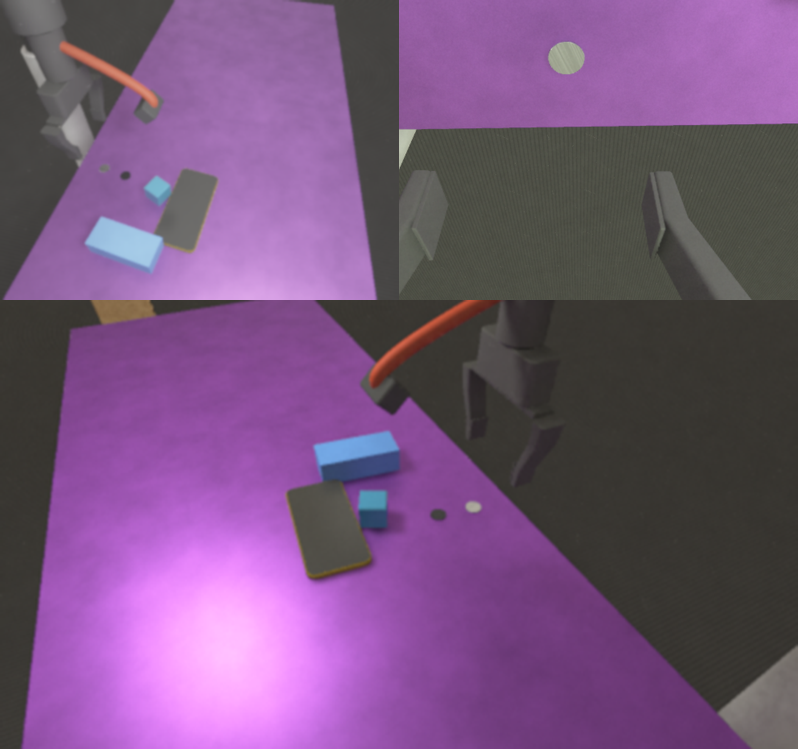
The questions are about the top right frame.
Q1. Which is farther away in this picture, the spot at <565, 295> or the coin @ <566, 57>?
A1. the spot at <565, 295>

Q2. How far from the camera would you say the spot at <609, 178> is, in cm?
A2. 140.2 cm

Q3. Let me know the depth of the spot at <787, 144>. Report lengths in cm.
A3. 132.6 cm

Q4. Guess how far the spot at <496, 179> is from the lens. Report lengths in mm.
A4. 1370 mm

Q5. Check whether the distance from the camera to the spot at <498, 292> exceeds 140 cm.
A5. yes

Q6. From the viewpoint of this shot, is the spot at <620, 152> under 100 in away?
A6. yes

